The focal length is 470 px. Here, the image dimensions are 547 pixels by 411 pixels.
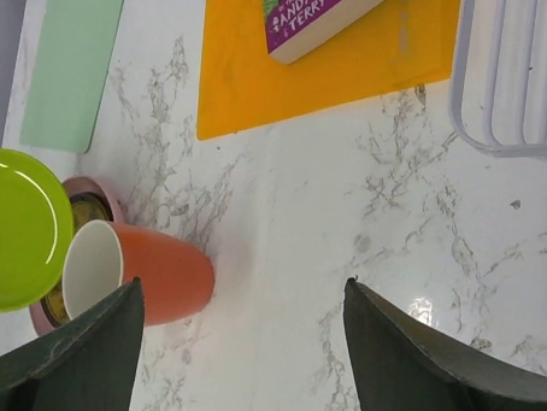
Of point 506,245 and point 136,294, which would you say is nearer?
point 136,294

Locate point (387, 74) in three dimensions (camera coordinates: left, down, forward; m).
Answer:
(-0.077, -0.089, 0.327)

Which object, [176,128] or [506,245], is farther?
[176,128]

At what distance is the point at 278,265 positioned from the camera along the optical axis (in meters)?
0.365

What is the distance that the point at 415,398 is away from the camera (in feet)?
0.281

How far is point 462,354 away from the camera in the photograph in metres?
0.089

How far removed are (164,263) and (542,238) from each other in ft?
0.816

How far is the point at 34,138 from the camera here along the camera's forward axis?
0.677 meters

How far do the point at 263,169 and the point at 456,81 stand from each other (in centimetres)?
22.0

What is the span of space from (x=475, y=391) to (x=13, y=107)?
83.3 centimetres

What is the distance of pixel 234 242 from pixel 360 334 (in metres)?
0.277

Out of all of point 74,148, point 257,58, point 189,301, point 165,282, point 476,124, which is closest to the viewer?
point 476,124

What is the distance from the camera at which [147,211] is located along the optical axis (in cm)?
47.9

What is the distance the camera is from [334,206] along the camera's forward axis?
0.344 m

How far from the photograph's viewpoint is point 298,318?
1.135 feet

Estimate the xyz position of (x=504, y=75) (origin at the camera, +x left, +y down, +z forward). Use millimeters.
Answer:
(-136, -77, 288)

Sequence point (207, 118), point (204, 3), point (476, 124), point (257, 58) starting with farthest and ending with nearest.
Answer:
point (204, 3) → point (207, 118) → point (257, 58) → point (476, 124)

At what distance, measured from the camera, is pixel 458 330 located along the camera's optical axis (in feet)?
0.908

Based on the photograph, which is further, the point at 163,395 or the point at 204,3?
the point at 204,3

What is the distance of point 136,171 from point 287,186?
8.07 inches

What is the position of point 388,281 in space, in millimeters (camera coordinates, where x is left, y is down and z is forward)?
(-74, 50, 308)

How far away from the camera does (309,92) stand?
14.74 inches
